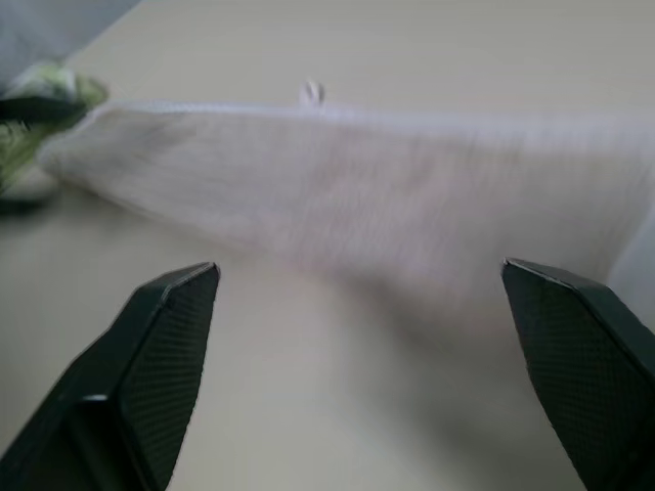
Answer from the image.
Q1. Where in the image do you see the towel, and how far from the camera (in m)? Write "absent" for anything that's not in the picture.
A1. 358,195, 0.19 m

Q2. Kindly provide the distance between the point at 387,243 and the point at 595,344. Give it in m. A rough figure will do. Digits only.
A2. 0.11

